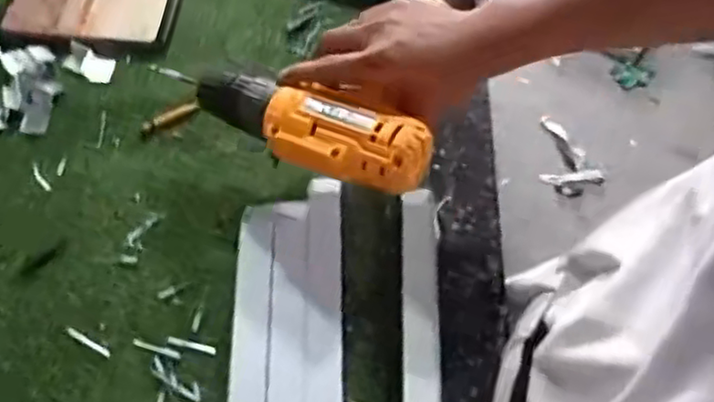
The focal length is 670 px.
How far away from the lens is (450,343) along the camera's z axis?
1.709 ft

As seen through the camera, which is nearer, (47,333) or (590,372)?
(590,372)

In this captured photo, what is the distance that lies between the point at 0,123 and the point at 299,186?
270mm

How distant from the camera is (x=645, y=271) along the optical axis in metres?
0.32

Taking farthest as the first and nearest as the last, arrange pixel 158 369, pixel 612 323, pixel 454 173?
pixel 454 173, pixel 158 369, pixel 612 323

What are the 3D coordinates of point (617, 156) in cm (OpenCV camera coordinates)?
(60.5, -10.6, 156.5)

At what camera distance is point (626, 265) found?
34.5 centimetres

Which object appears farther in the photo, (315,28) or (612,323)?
(315,28)

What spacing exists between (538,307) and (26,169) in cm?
42.4

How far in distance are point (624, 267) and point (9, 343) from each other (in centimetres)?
44.0

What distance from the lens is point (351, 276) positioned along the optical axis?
526 mm

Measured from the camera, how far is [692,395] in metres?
0.26

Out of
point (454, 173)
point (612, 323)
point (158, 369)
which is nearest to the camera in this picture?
point (612, 323)

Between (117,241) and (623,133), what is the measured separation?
1325 millimetres

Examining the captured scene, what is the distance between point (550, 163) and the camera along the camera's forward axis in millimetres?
1557

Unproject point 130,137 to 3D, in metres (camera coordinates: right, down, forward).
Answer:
(-0.198, -0.056, 0.576)

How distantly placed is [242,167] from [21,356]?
8.65 inches

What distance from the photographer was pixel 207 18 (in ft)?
2.05

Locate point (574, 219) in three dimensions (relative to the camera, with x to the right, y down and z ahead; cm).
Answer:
(47.8, 3.8, 149.2)

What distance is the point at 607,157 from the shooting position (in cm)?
156.6

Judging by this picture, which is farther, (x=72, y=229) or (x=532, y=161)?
(x=532, y=161)

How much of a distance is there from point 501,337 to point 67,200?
1.205ft

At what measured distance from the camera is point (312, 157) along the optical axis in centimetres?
45.8
